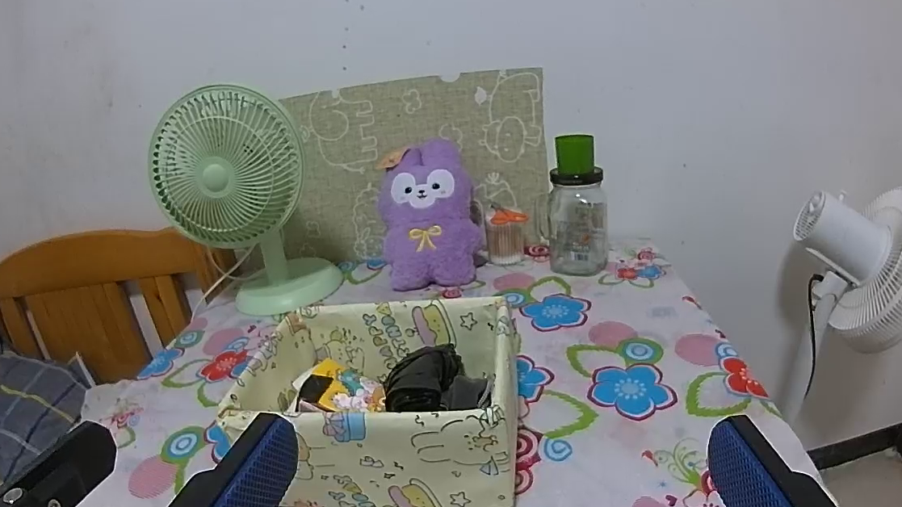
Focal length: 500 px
What depth does the camera see the green desk fan near (224, 162) at?
A) 12.3 cm B) 51.4 cm C) 25.1 cm D) 6.0 cm
B
will need to grip the purple plush toy near (431, 239), how wide is it
A) 11.9 cm B) 5.6 cm C) 25.4 cm D) 54.4 cm
A
Which is at a greater distance from the camera, the pale yellow cartoon-print fabric box near (359, 462) or the purple plush toy near (431, 239)?
A) the purple plush toy B) the pale yellow cartoon-print fabric box
A
